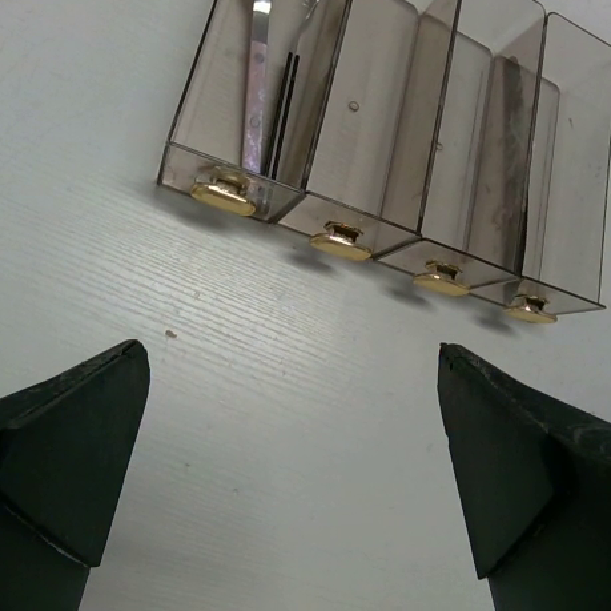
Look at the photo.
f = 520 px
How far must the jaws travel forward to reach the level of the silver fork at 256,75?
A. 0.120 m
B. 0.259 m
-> B
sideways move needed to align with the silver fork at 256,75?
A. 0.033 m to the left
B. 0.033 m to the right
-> A
